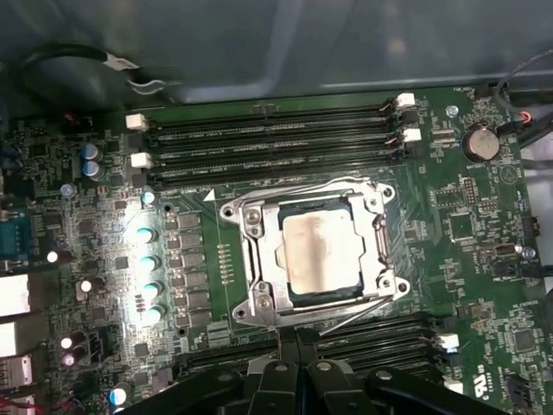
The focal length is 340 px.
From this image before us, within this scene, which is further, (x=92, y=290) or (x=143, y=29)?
(x=92, y=290)

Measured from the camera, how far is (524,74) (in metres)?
0.217

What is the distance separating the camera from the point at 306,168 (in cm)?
19.6

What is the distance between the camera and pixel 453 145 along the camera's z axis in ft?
0.698

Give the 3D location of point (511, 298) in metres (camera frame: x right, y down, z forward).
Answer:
(0.146, 0.054, 0.209)

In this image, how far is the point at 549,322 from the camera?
0.204 m

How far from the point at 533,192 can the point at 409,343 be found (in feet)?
0.463

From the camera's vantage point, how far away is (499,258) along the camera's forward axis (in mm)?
209

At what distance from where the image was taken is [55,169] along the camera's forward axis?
180 millimetres

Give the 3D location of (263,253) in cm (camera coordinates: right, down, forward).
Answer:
(-0.6, 2.3, 18.5)

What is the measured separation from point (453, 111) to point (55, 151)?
0.233 m

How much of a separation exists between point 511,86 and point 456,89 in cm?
4.8

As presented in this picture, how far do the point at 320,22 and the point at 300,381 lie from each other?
5.28 inches

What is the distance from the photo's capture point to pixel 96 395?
17.2 cm

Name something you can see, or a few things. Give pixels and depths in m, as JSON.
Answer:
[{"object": "green motherboard", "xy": [483, 285], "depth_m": 0.207}]

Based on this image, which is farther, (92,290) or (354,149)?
(354,149)

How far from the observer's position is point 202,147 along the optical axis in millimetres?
188
